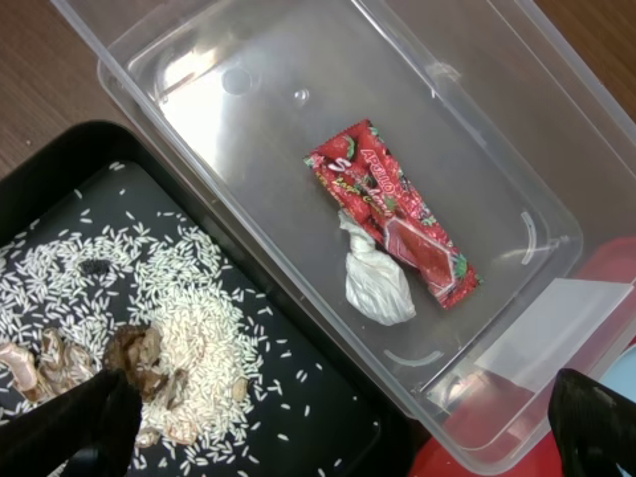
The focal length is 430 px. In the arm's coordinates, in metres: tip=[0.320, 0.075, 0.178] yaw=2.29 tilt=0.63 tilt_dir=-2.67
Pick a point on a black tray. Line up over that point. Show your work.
Black tray: pixel (354, 429)
Where the gripper would land: (291, 333)
Error right in the image ≈ 0.042 m
Error up in the image ≈ -0.062 m
Image right, in the arm's axes = (cos(yaw), sin(yaw)) = (cos(2.29), sin(2.29)) = (-0.659, 0.752)
Image up, in the arm's axes = (-sin(yaw), cos(yaw)) = (-0.752, -0.659)
Move = error right * image right + error up * image up = 0.042 * (-0.659, 0.752) + (-0.062) * (-0.752, -0.659) = (0.019, 0.072) m
New position = tip + move = (0.320, 0.075) + (0.019, 0.072) = (0.339, 0.147) m
Distance to move = sqrt(0.019^2 + 0.072^2) = 0.074 m
Lined up to begin with (within 0.02 m)? 0.074 >= 0.02, so no
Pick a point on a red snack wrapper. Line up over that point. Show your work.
Red snack wrapper: pixel (354, 164)
Where the gripper would land: (291, 333)
Error right in the image ≈ 0.036 m
Error up in the image ≈ 0.109 m
Image right, in the arm's axes = (cos(yaw), sin(yaw)) = (cos(2.29), sin(2.29)) = (-0.659, 0.752)
Image up, in the arm's axes = (-sin(yaw), cos(yaw)) = (-0.752, -0.659)
Move = error right * image right + error up * image up = 0.036 * (-0.659, 0.752) + 0.109 * (-0.752, -0.659) = (-0.106, -0.045) m
New position = tip + move = (0.320, 0.075) + (-0.106, -0.045) = (0.214, 0.030) m
Distance to move = sqrt((-0.106)^2 + (-0.045)^2) = 0.115 m
Lined up to begin with (within 0.02 m)? 0.115 >= 0.02, so no
